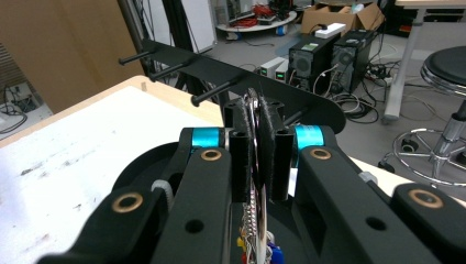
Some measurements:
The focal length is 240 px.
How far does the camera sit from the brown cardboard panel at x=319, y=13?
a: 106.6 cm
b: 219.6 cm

b: 219.6 cm

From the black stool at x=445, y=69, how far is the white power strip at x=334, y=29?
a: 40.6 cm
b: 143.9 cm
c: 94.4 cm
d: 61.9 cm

c: 94.4 cm

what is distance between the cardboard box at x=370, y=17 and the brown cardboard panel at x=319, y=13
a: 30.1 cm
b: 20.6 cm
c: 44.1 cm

c: 44.1 cm

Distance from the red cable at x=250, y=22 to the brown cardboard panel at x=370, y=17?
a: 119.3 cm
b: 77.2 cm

a: 119.3 cm

